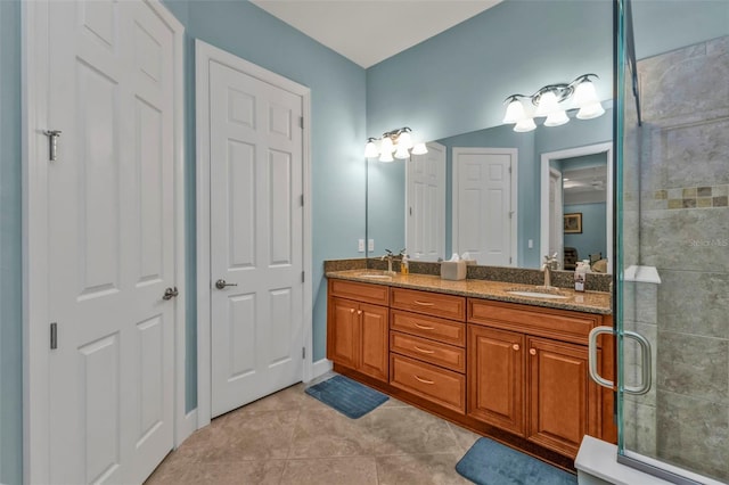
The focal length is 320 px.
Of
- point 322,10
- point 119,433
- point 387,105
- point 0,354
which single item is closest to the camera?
point 0,354

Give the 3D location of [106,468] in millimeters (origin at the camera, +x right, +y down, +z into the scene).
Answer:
(-1113, 975, 1374)

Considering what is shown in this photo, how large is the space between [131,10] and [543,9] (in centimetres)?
245

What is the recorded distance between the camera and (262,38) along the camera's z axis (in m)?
2.42

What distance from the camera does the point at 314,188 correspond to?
2.77m

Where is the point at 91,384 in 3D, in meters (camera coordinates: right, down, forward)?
(-1.12, 0.58, 1.31)

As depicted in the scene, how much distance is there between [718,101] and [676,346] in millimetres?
1151

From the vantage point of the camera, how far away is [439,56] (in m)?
2.72

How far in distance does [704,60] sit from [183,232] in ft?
9.29

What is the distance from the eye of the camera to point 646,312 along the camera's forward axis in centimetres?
155

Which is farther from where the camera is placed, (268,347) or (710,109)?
(268,347)

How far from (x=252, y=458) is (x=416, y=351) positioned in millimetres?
1172

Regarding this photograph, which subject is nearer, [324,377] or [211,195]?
[211,195]

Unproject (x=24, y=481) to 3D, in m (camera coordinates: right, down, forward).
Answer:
(-1.11, 0.78, 1.04)

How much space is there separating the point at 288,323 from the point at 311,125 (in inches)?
66.0

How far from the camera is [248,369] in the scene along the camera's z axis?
2.33m

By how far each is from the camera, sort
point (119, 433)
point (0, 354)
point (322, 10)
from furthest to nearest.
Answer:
1. point (322, 10)
2. point (119, 433)
3. point (0, 354)

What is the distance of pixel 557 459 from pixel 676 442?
21.2 inches

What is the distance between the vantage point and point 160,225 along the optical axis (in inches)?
67.5

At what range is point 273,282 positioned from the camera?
246cm

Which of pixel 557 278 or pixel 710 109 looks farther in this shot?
pixel 557 278

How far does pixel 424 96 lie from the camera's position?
2.83 m

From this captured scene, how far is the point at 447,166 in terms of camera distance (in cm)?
268
